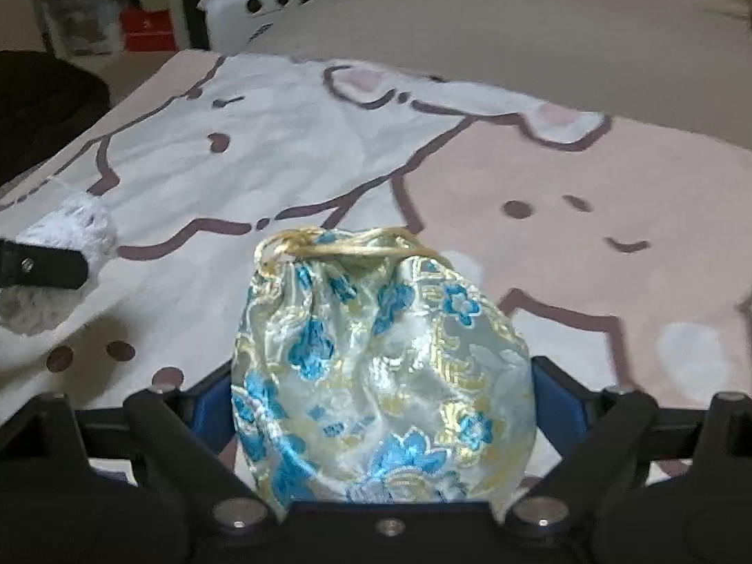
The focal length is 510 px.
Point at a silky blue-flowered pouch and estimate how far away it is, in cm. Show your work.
Position in the image: (381, 383)
Endpoints: (232, 372), (529, 365)
Apparent size = sqrt((529 - 232)**2 + (372 - 365)**2) = 297 px
Real size ~ 7.1 cm
Distance = focal length * real size / apparent size = 510 * 7.1 / 297 = 12.2 cm
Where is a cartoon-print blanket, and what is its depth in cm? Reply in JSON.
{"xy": [661, 261], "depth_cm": 32.6}
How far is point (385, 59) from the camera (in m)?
0.596
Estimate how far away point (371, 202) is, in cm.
38.4
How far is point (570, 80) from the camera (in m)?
0.562
